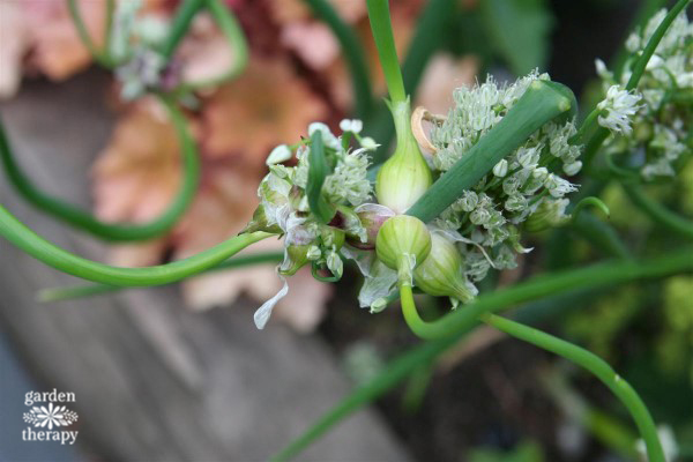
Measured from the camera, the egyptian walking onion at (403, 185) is 258 millimetres away.
